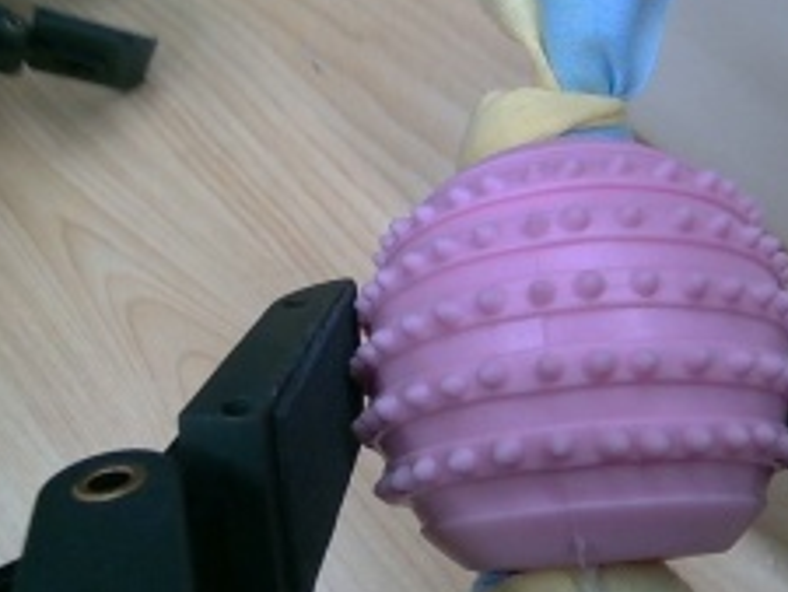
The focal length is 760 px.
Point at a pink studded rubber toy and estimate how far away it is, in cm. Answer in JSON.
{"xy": [586, 383], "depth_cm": 7.5}
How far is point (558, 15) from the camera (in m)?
0.098
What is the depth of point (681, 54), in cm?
20.5
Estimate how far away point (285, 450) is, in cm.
7.3
